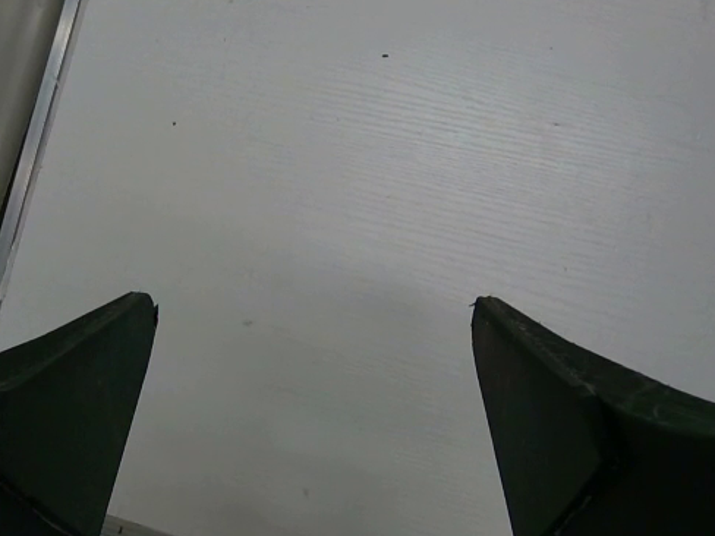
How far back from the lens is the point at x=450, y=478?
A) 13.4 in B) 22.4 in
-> A) 13.4 in
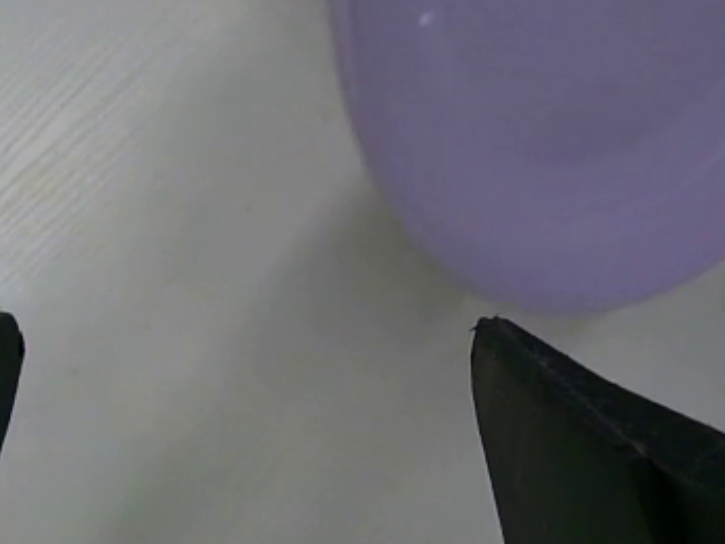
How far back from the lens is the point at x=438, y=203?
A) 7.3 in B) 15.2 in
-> A) 7.3 in
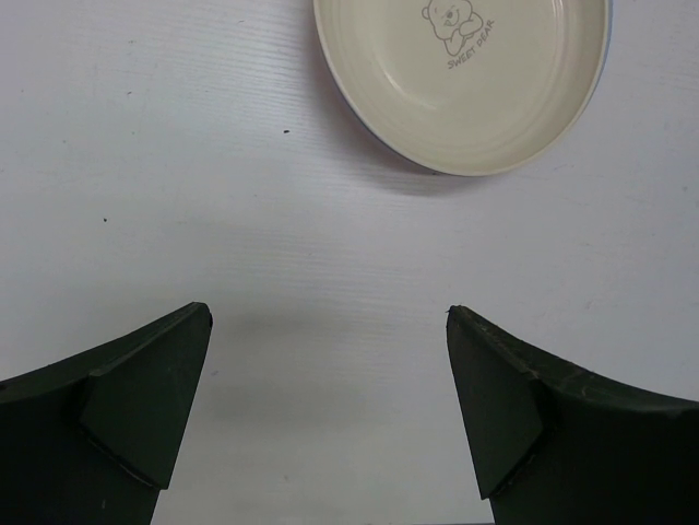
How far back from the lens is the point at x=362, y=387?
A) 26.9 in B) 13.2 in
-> B) 13.2 in
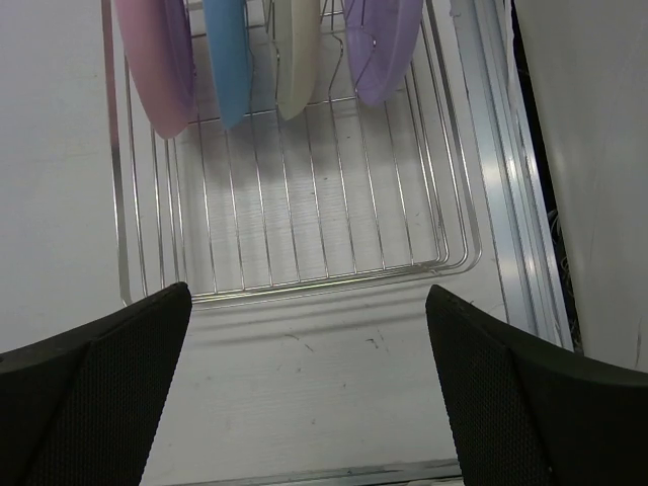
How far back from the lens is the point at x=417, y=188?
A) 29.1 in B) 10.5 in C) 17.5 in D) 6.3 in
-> C) 17.5 in
